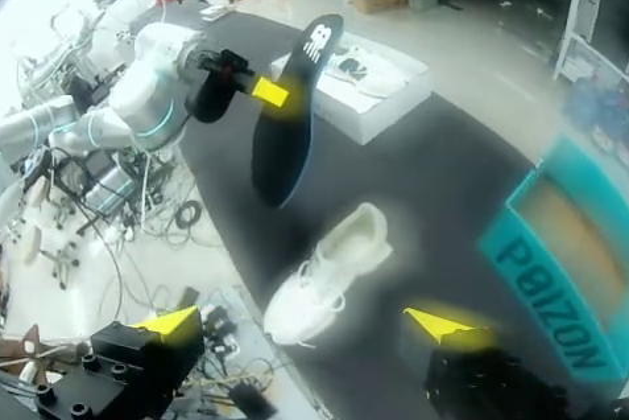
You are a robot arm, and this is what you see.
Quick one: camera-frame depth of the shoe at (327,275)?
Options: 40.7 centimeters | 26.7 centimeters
40.7 centimeters
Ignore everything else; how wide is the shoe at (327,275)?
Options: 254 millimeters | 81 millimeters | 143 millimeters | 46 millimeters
81 millimeters
